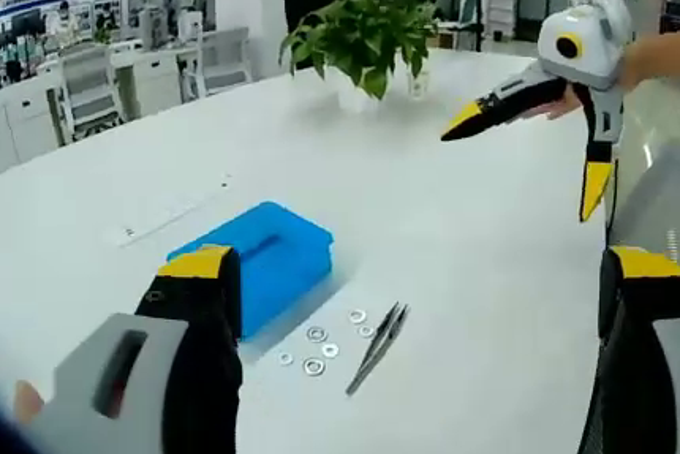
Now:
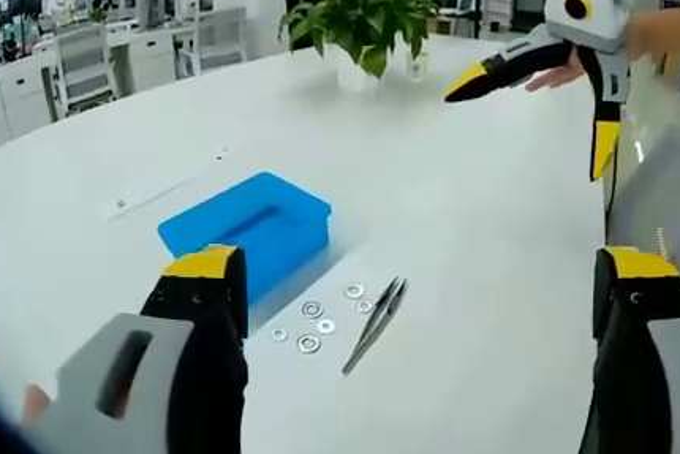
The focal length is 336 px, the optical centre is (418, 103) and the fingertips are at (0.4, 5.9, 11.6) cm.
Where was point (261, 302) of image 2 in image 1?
[268, 327]
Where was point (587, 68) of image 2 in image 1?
[583, 101]
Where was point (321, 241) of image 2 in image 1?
[324, 268]
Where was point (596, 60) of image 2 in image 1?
[590, 97]
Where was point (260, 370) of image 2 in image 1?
[267, 391]
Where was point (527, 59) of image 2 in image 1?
[522, 96]
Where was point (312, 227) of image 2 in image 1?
[315, 255]
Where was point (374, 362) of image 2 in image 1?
[377, 383]
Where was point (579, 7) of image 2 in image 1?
[570, 46]
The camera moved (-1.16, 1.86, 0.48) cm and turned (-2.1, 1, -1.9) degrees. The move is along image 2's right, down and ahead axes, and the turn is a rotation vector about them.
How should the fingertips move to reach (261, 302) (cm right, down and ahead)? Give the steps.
Match in image 1: (268, 327)
Lens distortion: too large to triangulate
Depth ~ 25.3 cm
Right of the camera ~ -14.9 cm
Down from the camera ~ 19.0 cm
From the fingertips = (right, down, depth) - fingertips = (-14.9, 19.0, 25.3) - (0.4, 5.9, 11.6) = (-15.3, 13.1, 13.7) cm
If I closed now, would that point be between the fingertips? no
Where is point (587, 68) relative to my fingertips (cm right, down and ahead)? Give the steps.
Match in image 1: (583, 101)
Lens distortion: too large to triangulate
Depth ~ 29.2 cm
Right of the camera ~ 16.2 cm
Down from the camera ~ -3.3 cm
From the fingertips = (right, down, depth) - fingertips = (16.2, -3.3, 29.2) - (0.4, 5.9, 11.6) = (15.8, -9.2, 17.6) cm
If I closed now, would that point be between the fingertips? no
